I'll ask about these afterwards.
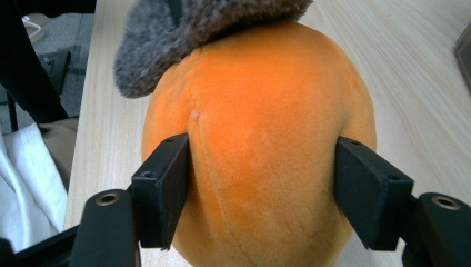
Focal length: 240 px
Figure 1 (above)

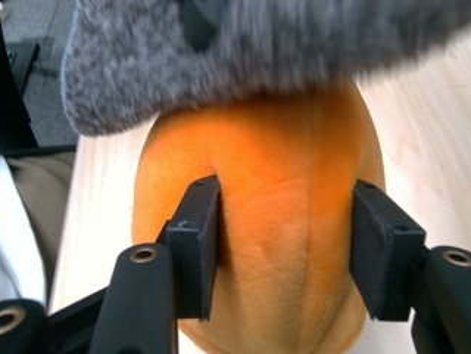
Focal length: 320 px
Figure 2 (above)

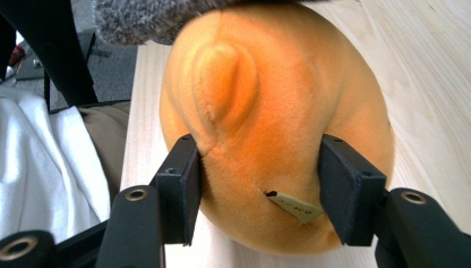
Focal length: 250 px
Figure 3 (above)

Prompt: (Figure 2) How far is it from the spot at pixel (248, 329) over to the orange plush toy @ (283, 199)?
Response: About 1.5 in apart.

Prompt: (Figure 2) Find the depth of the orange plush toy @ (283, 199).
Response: Roughly 3.3 in.

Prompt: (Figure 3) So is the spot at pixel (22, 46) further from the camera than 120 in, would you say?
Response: No.

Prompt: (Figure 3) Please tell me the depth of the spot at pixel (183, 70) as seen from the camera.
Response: Looks like 4.0 in.

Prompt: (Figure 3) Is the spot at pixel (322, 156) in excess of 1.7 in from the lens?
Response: Yes.

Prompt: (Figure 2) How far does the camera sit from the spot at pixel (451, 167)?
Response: That's 9.4 in.

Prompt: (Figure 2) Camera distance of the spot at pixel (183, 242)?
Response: It's about 2.8 in away.

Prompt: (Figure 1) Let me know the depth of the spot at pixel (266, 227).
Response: I'd estimate 3.0 in.

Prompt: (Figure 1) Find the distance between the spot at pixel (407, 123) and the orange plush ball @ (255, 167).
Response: I get 7.1 in.

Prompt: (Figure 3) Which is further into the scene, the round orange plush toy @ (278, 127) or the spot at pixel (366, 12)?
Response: It would be the spot at pixel (366, 12).

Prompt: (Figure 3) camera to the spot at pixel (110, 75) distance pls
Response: About 45.4 in.

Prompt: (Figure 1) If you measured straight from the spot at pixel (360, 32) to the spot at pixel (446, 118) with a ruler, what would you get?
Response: About 4.8 in apart.

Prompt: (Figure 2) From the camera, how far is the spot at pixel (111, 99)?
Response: It's roughly 4.7 in from the lens.

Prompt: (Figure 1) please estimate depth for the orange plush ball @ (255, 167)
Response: 3.0 in.

